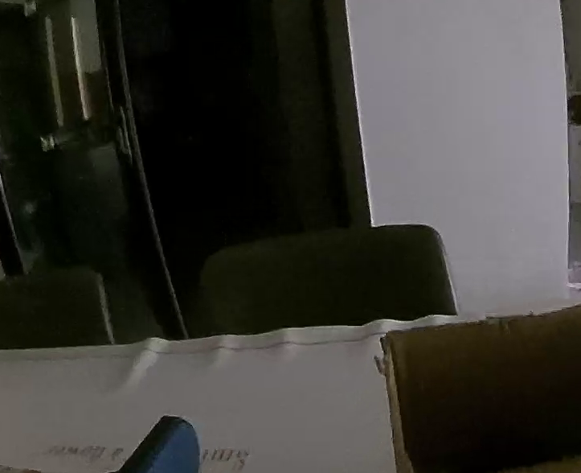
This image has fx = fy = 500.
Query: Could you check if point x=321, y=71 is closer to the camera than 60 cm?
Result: no
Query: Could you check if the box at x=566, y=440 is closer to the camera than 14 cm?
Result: no
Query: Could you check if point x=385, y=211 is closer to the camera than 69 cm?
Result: no
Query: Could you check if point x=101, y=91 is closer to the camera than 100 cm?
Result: no
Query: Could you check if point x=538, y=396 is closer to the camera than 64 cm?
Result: yes
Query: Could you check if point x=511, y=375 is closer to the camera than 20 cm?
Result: no
